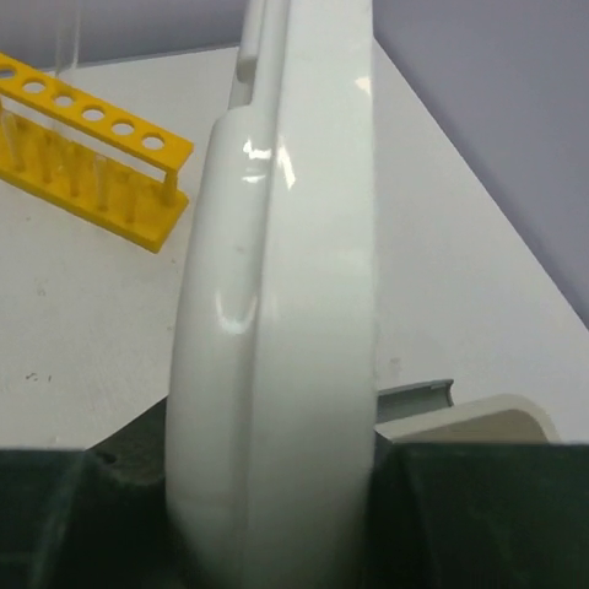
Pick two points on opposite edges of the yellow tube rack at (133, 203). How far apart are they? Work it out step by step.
Actual span ≈ 11.8 cm
Opposite edges: (43, 199), (92, 96)
Span in the image = √((92 - 43)² + (199 - 96)²) = 114 px
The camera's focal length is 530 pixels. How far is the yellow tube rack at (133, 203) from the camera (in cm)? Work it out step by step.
Depth = focal length × actual span / span in the image = 530 × 11.8 / 114 = 54.9 cm
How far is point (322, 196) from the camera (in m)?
0.064
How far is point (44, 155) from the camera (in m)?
0.541
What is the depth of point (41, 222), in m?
0.541
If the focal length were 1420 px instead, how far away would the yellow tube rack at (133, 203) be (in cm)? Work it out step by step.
Depth = focal length × actual span / span in the image = 1420 × 11.8 / 114 = 147.0 cm
